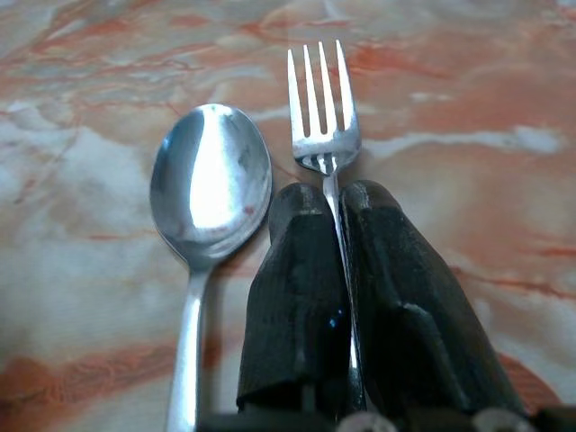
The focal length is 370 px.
Q1. The spot at pixel (375,399) is how far from the camera?
A1. 75 millimeters, roughly.

Q2. The spot at pixel (460,76) is how far from the camera?
A2. 173 millimeters, roughly.

Q3. The spot at pixel (76,205) is how far from the camera?
A3. 136 millimeters, roughly.

